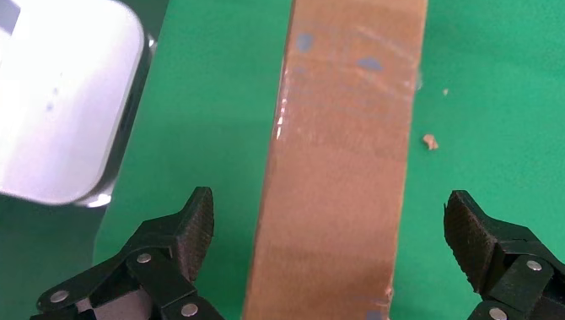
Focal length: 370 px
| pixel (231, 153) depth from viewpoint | 40.7 cm. |
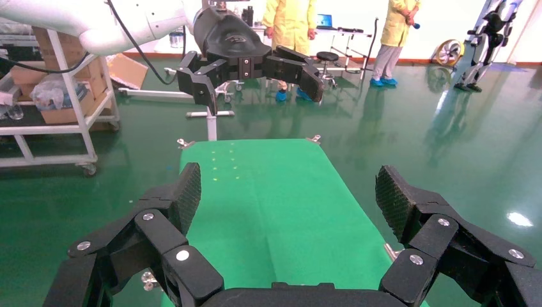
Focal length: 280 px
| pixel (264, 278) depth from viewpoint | 70.6 cm. |
